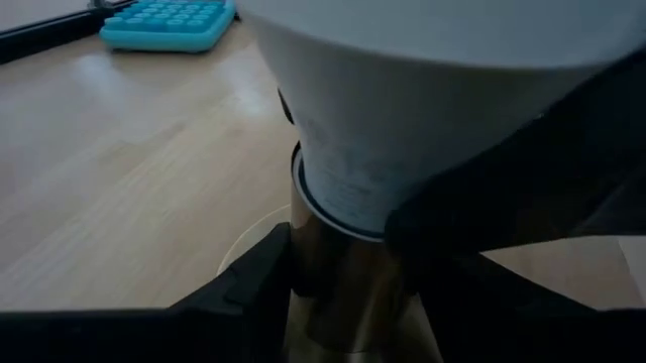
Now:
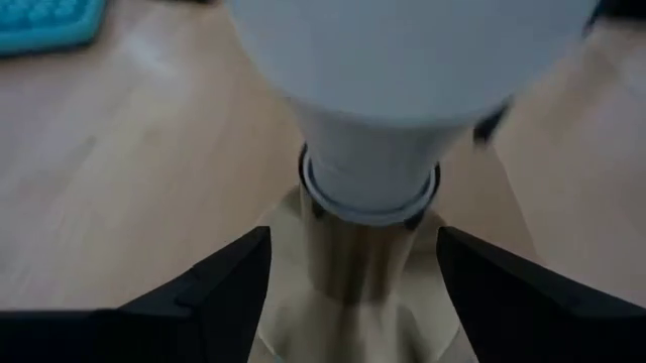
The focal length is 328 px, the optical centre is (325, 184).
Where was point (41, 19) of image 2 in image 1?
[176, 26]
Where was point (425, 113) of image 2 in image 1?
moved
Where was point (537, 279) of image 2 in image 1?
on the gripper
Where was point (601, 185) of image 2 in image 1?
out of view
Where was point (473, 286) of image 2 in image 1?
on the gripper
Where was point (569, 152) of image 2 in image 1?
out of view
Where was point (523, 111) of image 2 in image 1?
out of view
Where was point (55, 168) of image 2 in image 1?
[139, 143]
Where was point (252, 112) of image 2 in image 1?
hidden
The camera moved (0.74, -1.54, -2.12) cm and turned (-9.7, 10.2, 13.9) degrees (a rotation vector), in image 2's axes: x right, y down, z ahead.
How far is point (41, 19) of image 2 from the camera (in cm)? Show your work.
In image 1: (176, 26)
Lens distortion: small
Corrected for the turn = (176, 26) rotated by (9.7, -10.2, -13.9) degrees = (27, -15)
Parallax in y = -15 - 19 = -34 px
Pixels from centre = -15 - 184 = -199 px
Depth = (focal length * move down - pixels from centre * move ahead) / parallax = (328 * (-1.54) - (-199) * (-2.12)) / (-34) = (-505.12 - 421.88) / (-34) = -927 / (-34) = 27.3 cm
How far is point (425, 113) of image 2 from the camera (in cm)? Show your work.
In image 1: it moved, so can't triangulate
Depth by eye ≈ 5.3 cm
